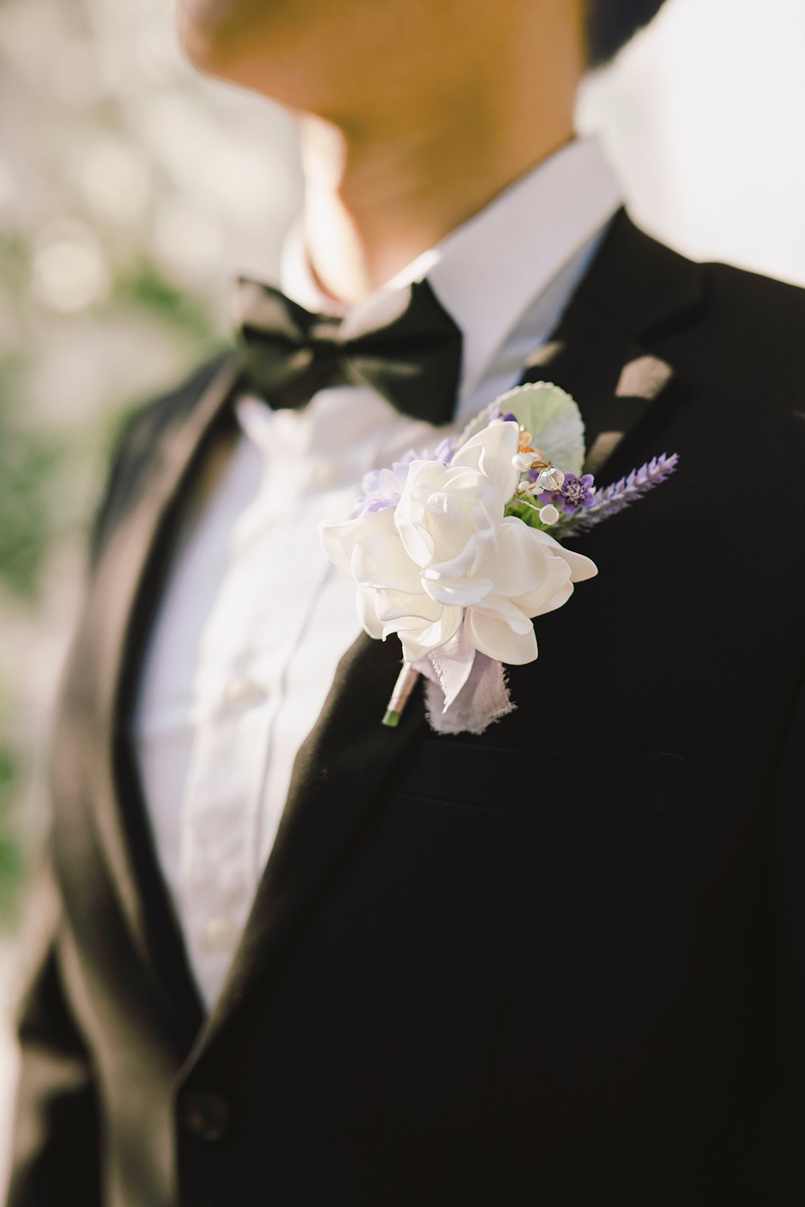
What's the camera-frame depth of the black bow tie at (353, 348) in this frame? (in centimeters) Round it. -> Relative to the camera, the black bow tie at (353, 348) sits at a depth of 58 cm.
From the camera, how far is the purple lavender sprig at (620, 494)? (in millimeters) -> The estimated depth of the purple lavender sprig at (620, 494) from the camera is 443 mm.
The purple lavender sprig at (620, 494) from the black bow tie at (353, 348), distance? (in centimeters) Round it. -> Going straight from the purple lavender sprig at (620, 494) to the black bow tie at (353, 348) covers 19 cm.
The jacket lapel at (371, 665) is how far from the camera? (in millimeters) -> The jacket lapel at (371, 665) has a depth from the camera of 483 mm.
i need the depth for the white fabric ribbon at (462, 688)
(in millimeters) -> The camera is separated from the white fabric ribbon at (462, 688) by 456 mm.
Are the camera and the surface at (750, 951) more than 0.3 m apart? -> Yes.
